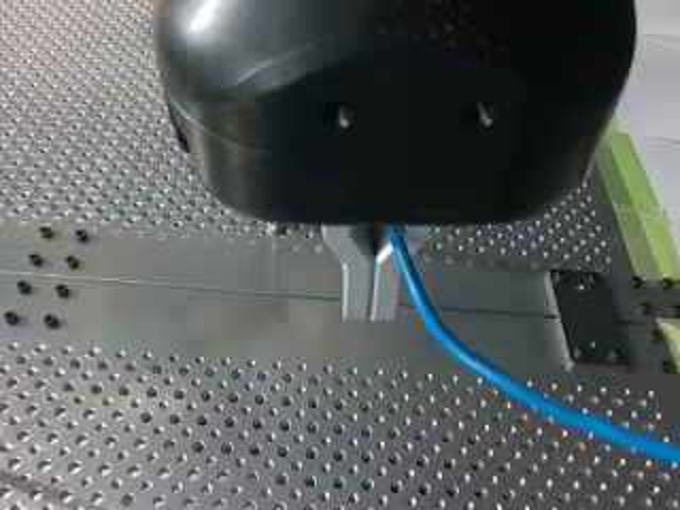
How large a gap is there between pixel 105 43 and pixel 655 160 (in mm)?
629

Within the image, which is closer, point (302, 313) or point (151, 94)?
point (302, 313)

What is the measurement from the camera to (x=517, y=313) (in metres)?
0.560

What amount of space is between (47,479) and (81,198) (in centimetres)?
26.4

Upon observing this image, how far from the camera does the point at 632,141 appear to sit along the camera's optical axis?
73.5 cm

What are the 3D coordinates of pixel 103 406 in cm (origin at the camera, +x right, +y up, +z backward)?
(-17.1, -11.0, -46.0)

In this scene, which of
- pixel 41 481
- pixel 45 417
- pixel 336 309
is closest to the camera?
pixel 41 481

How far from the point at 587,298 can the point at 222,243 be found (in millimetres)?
326

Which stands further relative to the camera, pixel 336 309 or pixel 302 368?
pixel 336 309

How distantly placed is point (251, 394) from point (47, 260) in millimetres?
214

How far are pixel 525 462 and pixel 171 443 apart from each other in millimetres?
257

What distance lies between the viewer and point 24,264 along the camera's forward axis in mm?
533

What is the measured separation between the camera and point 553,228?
2.073 feet

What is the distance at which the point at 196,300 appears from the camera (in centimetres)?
53.0

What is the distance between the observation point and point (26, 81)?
0.687m

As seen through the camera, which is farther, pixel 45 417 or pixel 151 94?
pixel 151 94

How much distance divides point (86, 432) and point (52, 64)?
44.7 cm

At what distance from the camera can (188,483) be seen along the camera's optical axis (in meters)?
0.432

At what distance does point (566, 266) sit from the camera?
0.602 meters

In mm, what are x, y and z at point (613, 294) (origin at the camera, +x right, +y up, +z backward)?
(244, -35, -585)

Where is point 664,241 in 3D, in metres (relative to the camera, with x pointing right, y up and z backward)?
(0.312, 0.013, -0.635)

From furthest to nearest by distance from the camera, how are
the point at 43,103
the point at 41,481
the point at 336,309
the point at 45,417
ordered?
the point at 43,103
the point at 336,309
the point at 45,417
the point at 41,481

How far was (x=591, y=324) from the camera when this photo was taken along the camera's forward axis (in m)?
0.556
